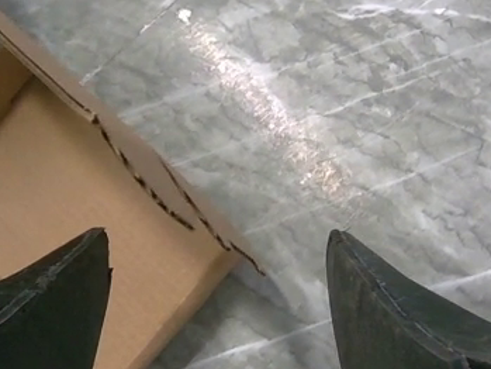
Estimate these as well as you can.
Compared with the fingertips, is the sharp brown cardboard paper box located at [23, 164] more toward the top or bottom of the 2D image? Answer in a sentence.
The sharp brown cardboard paper box located at [23, 164] is closer to the top edge than the fingertips.
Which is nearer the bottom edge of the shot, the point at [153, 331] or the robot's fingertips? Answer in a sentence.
The point at [153, 331] is nearer the bottom of the shot than the robot's fingertips.
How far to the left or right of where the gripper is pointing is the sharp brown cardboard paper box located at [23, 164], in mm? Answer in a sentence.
The TCP must translate sideways to align with the sharp brown cardboard paper box located at [23, 164], by 87 millimetres to the left.
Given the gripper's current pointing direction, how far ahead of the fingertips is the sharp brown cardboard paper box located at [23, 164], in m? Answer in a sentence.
The axial distance from the jaws to the sharp brown cardboard paper box located at [23, 164] is 0.075 metres.
